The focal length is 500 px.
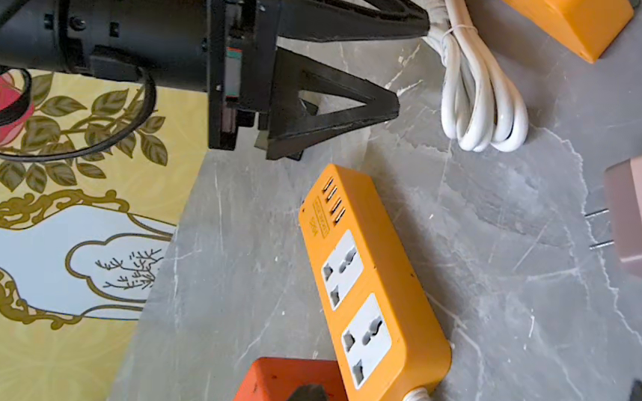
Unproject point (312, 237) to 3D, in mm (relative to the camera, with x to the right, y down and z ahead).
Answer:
(-2, 22, 361)

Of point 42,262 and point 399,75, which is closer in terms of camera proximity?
point 399,75

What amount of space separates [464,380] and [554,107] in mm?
139

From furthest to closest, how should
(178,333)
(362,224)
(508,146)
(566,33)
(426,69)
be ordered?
1. (178,333)
2. (426,69)
3. (362,224)
4. (508,146)
5. (566,33)

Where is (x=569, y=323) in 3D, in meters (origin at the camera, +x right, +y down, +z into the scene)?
(0.110, 0.052, 0.213)

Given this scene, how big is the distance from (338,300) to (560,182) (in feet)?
0.492

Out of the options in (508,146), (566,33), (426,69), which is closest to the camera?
(566,33)

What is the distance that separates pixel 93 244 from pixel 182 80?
52.7 centimetres

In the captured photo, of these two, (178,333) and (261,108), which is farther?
(178,333)

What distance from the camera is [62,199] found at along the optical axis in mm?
695

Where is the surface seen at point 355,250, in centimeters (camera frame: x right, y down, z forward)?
(2.3, 2.7, 31.7)

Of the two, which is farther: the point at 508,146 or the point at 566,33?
the point at 508,146

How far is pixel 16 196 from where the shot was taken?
0.678 meters

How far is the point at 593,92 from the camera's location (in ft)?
0.737

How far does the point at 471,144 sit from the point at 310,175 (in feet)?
0.721

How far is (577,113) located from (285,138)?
0.146 metres

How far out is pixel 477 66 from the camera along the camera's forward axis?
25.1 centimetres

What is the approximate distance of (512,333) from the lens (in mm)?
238

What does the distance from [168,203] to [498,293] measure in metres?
0.560

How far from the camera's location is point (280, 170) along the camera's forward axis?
1.659 feet

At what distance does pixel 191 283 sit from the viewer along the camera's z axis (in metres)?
0.606

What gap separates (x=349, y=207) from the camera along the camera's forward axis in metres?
0.332

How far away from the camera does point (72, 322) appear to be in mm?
737
